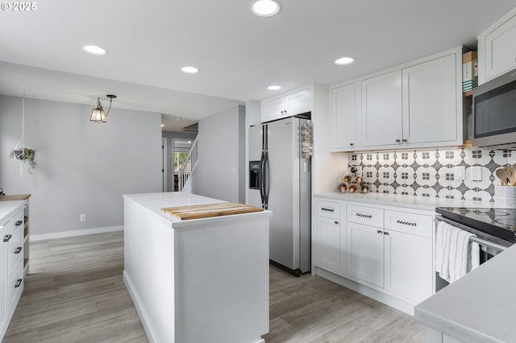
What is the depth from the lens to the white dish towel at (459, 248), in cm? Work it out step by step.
Opposite edges: (450, 224), (450, 283)
Real span across the view ≈ 37.4 cm
Apparent span = 283 - 224 = 59 px
Focal length ≈ 280 px
Distance from the camera = focal length · real span / apparent span = 280 · 37.4 / 59 = 177.5 cm
